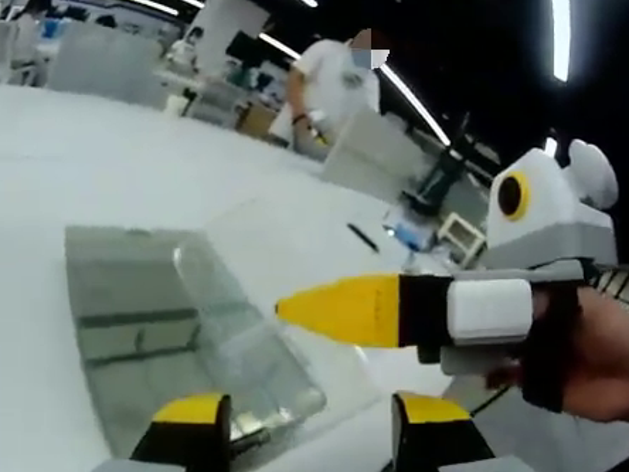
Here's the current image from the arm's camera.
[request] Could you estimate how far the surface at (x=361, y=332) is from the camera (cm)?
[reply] 10.0 centimetres
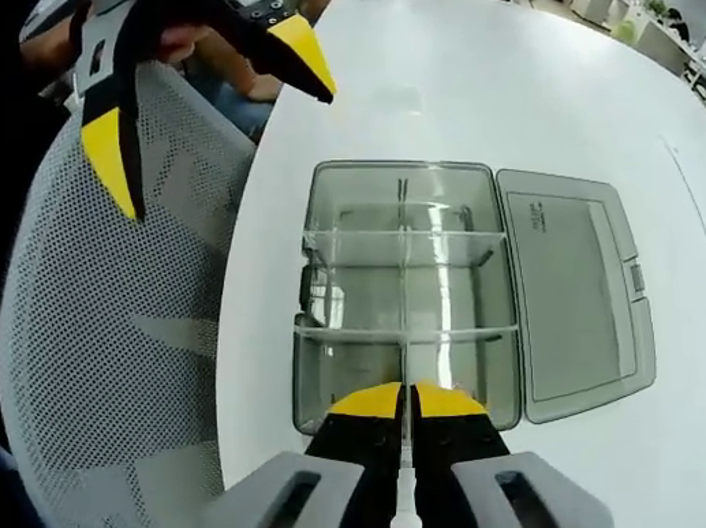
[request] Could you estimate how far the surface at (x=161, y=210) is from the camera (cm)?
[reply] 18.9 centimetres
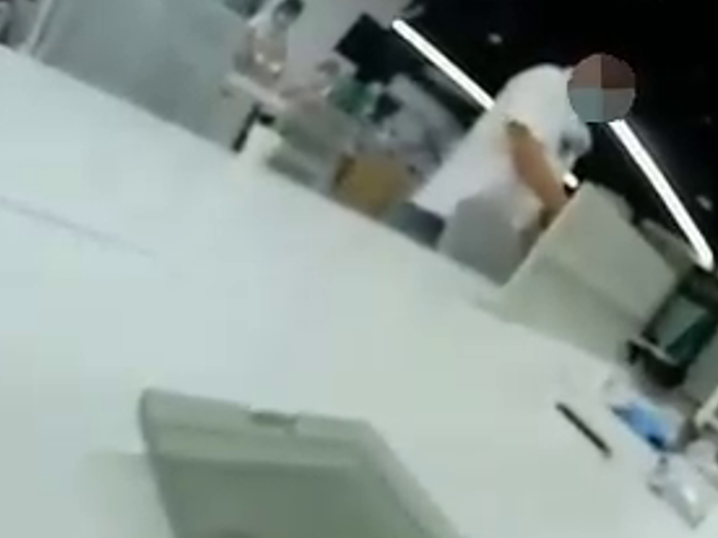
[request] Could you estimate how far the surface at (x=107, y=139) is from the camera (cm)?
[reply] 71.5 centimetres
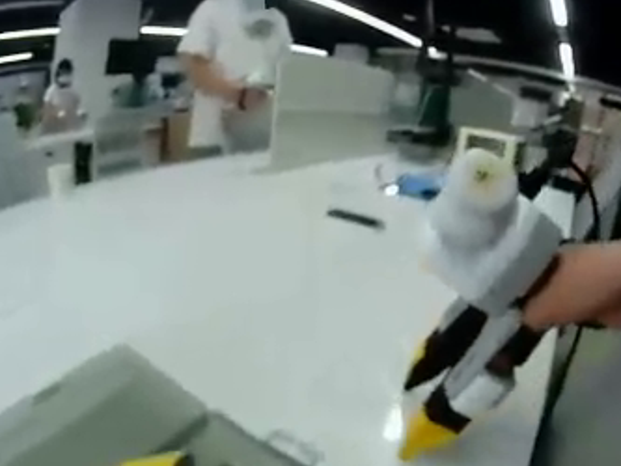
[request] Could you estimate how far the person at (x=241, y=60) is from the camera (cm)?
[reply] 142.5 centimetres
